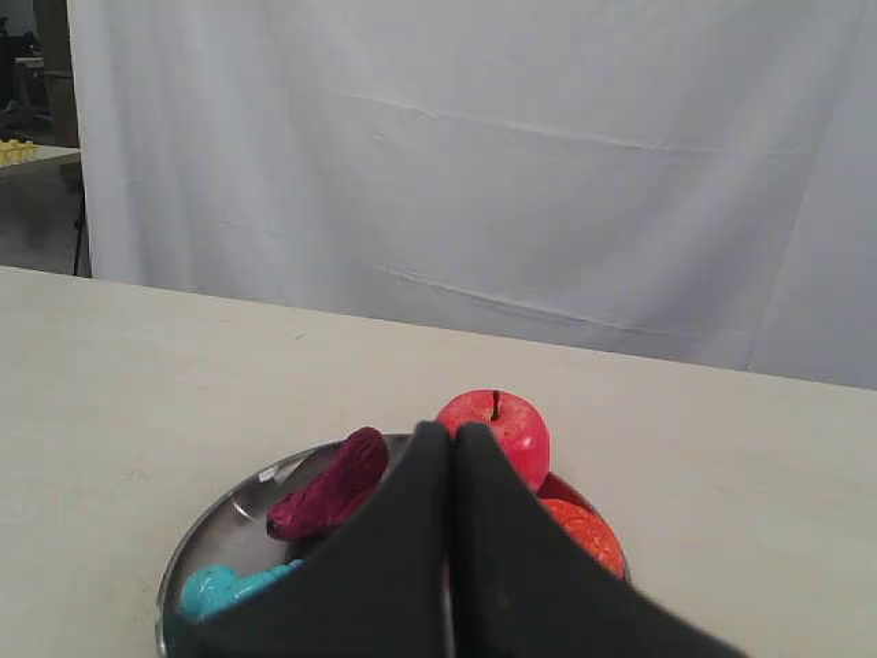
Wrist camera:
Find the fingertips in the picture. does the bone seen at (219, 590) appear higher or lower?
Lower
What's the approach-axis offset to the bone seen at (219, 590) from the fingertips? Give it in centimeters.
Approximately 18.1 cm
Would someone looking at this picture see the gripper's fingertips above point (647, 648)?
Yes
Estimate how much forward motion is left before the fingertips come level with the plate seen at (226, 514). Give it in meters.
Approximately 0.262 m
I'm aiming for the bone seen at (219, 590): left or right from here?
Left
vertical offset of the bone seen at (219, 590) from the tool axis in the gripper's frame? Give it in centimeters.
19.2 cm down
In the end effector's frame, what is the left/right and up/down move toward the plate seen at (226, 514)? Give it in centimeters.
13.3 cm to the left and 20.7 cm down
